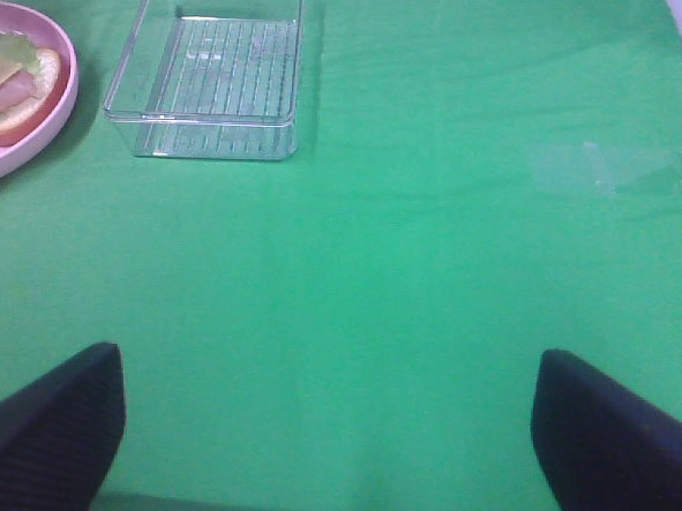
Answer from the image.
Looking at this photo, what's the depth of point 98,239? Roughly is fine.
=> Approx. 0.39 metres.
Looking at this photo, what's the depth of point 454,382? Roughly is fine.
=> Approx. 0.34 metres.
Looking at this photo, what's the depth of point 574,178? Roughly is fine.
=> Approx. 0.42 metres.
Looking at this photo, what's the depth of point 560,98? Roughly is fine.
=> Approx. 0.47 metres.
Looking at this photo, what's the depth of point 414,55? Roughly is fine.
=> Approx. 0.49 metres.
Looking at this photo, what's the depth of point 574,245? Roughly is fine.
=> Approx. 0.39 metres.
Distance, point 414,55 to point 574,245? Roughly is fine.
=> Approx. 0.22 metres.
